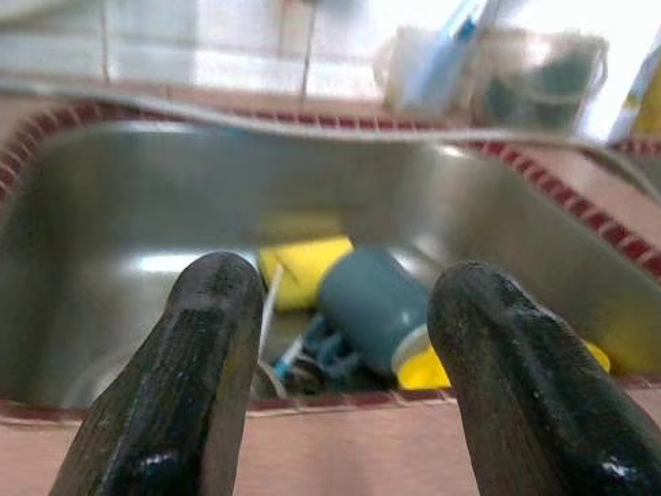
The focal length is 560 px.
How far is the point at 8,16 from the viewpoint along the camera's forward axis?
1.446ft

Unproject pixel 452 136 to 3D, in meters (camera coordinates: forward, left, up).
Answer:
(0.512, -0.112, 0.104)

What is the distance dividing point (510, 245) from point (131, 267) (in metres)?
0.33

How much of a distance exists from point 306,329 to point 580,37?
1.274 feet

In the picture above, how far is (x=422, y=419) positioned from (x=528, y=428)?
0.469ft

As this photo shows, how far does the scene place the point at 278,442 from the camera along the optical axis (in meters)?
0.18

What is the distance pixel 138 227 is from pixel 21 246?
0.16m

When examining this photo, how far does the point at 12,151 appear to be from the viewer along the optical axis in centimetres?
34.3

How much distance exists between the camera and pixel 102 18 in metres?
0.47

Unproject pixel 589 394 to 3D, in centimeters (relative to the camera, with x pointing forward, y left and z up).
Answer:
(6.5, -3.0, -1.7)

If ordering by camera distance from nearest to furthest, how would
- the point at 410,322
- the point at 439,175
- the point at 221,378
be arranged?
the point at 221,378
the point at 410,322
the point at 439,175

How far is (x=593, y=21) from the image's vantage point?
535 mm

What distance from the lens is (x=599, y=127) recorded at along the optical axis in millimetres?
556

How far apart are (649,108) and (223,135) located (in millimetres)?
488

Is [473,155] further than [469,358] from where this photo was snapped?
Yes

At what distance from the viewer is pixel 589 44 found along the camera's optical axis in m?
0.53

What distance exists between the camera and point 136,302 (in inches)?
18.48

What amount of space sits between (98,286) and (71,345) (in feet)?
0.23

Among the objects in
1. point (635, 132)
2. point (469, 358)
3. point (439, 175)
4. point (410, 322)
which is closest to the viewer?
point (469, 358)

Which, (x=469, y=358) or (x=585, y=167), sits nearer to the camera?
(x=469, y=358)

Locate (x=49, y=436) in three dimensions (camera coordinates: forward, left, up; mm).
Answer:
(169, 89, -60)

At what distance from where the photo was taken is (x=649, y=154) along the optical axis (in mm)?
604

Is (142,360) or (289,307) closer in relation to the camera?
(142,360)
